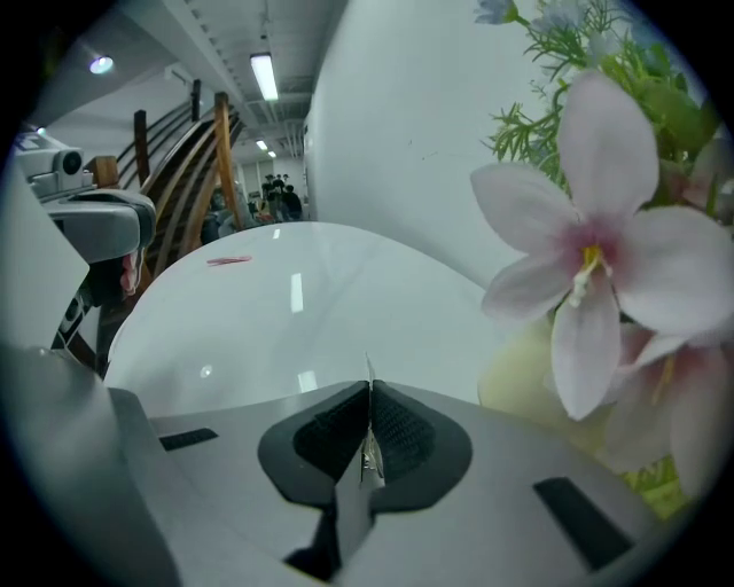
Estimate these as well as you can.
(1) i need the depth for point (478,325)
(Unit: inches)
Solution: 7.1 in
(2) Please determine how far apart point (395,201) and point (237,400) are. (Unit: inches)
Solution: 20.0 in
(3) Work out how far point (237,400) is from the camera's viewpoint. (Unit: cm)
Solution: 10.6 cm
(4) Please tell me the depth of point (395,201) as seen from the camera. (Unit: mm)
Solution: 435 mm
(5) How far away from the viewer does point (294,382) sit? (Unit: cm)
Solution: 12.6 cm
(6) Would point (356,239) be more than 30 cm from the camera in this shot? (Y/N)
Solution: Y
